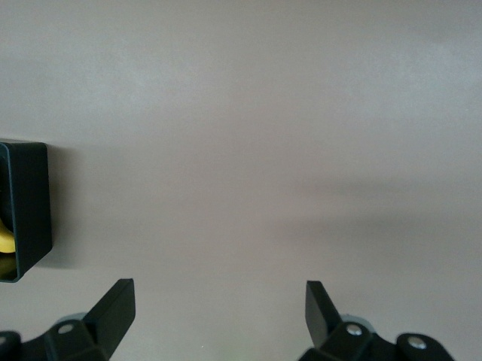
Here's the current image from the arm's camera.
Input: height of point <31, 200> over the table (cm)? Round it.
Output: 6
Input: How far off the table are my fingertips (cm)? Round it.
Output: 39
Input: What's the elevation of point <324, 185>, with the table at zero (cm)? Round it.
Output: 0
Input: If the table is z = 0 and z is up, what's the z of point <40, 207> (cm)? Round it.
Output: 3
